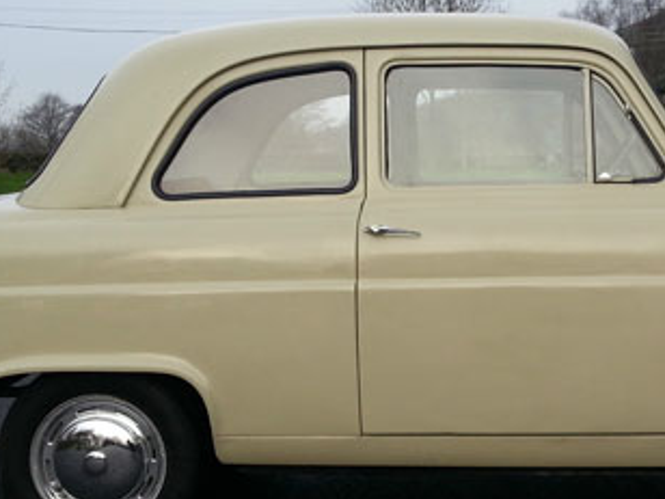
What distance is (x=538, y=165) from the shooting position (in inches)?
138

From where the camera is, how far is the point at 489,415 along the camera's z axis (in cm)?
336

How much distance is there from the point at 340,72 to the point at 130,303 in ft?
3.36

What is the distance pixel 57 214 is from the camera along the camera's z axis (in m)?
3.69

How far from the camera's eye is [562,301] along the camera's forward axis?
10.8 feet

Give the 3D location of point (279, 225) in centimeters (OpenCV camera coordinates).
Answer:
(-17, -8, 350)

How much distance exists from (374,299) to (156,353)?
72cm

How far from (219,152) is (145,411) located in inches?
35.3

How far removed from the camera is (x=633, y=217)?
3.34 m

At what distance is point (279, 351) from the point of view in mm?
3459

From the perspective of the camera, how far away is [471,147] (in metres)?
3.55

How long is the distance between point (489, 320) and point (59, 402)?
145cm

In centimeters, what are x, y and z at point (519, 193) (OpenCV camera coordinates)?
(61, -19, 346)

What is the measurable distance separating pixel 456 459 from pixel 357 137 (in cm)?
111

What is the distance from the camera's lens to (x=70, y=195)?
3.72 m

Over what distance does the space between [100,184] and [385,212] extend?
0.98m

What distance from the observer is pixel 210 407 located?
11.5 feet

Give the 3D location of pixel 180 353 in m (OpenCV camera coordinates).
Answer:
(-0.48, 0.33, 3.50)
